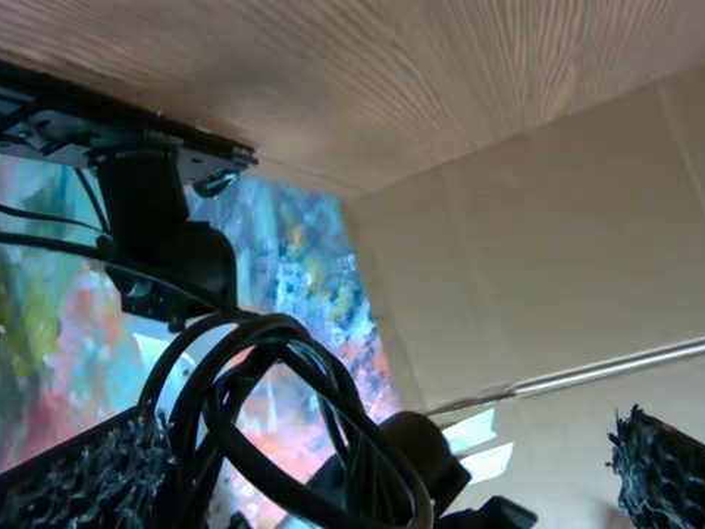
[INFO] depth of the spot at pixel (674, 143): 71 centimetres
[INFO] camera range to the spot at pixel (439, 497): 29 centimetres
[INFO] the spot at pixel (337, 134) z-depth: 58 centimetres
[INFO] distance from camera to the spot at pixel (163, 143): 41 centimetres
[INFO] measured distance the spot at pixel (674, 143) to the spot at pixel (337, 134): 55 centimetres
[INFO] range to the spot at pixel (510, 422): 83 centimetres
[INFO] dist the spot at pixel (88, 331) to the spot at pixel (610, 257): 119 centimetres
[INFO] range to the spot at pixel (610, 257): 75 centimetres
